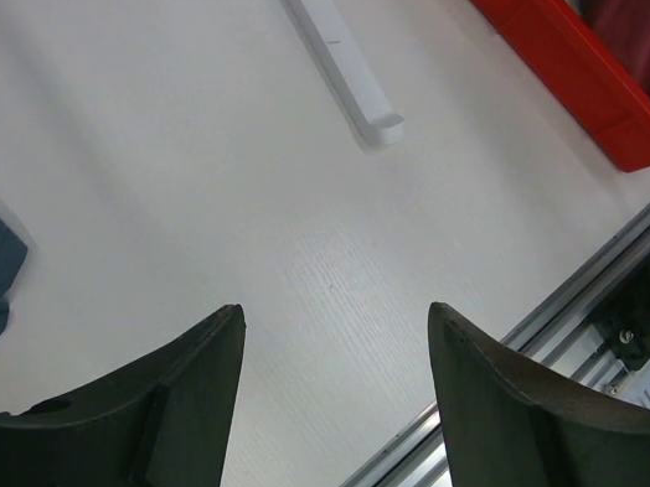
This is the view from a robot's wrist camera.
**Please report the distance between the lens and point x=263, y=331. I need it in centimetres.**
Somewhere near 36.2 centimetres.

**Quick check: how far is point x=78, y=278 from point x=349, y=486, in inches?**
The distance is about 9.7 inches.

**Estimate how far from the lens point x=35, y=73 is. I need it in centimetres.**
34.9 centimetres or so.

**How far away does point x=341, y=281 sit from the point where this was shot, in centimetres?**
Approximately 38.8 centimetres.

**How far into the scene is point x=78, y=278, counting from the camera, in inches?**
About 13.0 inches.

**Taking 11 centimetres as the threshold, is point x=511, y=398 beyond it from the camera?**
No.

